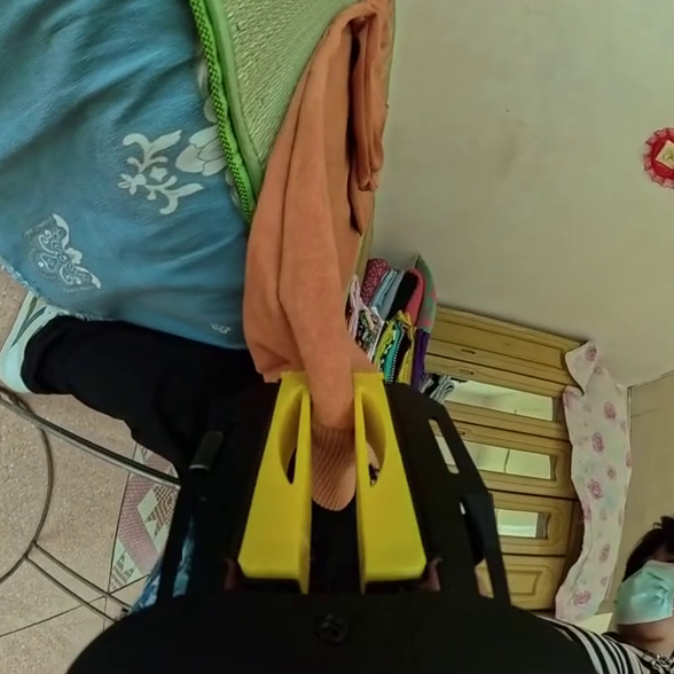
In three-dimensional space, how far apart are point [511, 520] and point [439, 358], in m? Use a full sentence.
The distance of point [511, 520] from point [439, 358] is about 1.2 m.
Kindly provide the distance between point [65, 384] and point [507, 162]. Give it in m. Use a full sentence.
The 3D distance between point [65, 384] and point [507, 162] comes to 1.7 m.
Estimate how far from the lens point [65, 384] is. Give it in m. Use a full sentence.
Relative to the camera, point [65, 384] sits at a depth of 0.4 m.
